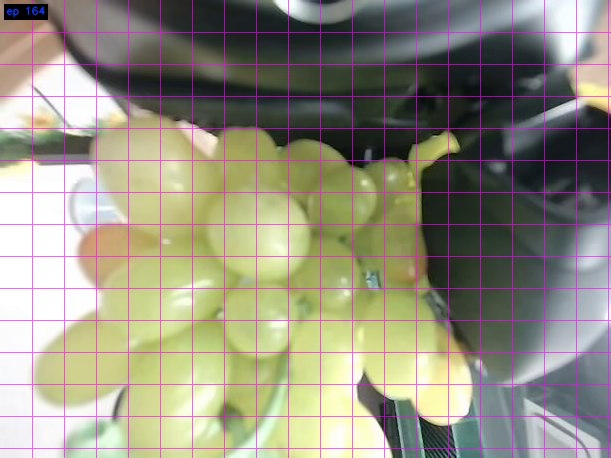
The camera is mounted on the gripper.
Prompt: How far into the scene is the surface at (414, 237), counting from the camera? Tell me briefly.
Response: 7.2 cm.

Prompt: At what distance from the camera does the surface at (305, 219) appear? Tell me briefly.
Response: The depth is 6.5 cm.

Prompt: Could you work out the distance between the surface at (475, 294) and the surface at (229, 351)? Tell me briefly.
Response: Estimated: 5.6 cm.

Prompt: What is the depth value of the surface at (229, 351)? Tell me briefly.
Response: About 6.3 cm.

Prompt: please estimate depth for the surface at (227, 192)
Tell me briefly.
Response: The depth is 6.2 cm.

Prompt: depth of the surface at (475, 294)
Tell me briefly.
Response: Depth: 6.5 cm.

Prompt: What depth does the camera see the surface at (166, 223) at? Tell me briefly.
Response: Around 6.2 cm.

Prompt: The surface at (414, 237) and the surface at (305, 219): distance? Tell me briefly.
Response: My estimate is 2.8 cm.

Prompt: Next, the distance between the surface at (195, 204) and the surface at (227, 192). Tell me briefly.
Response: About 0.7 cm.

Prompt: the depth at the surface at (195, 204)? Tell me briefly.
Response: 6.2 cm, roughly.

